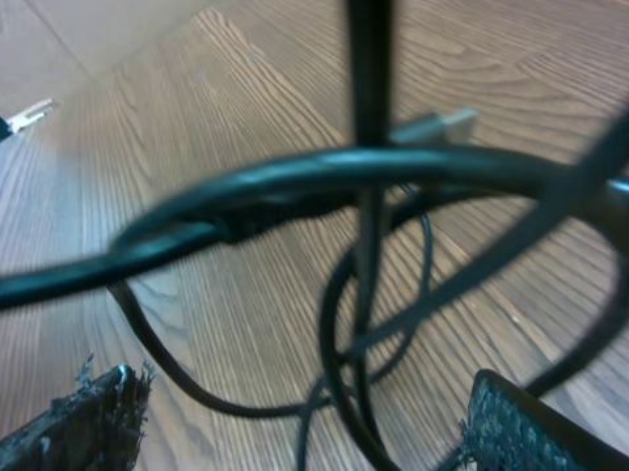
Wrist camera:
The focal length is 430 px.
3D dist the spot at column 448, row 332 to the spot at column 58, row 152 - 544 mm.
the spot at column 275, row 368 camera depth - 232 mm.
sensor-to-spot at column 58, row 152 distance - 544 mm.
distance between the spot at column 180, row 97 and the spot at column 248, row 72 - 92 mm.
